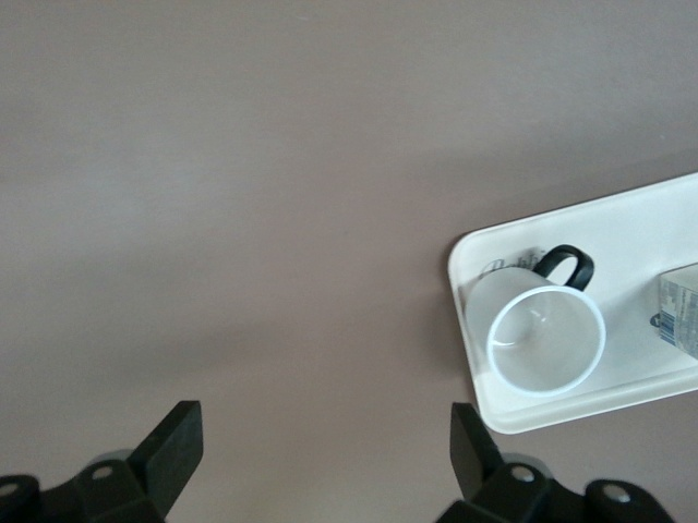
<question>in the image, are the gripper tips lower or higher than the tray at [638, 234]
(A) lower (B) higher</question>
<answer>A</answer>
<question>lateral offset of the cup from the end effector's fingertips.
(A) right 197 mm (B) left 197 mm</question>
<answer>A</answer>
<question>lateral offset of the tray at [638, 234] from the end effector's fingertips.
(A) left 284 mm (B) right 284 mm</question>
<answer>B</answer>
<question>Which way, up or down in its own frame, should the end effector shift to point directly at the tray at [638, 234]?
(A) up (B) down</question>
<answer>A</answer>
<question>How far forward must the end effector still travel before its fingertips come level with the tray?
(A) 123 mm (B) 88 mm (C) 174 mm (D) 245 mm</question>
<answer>D</answer>
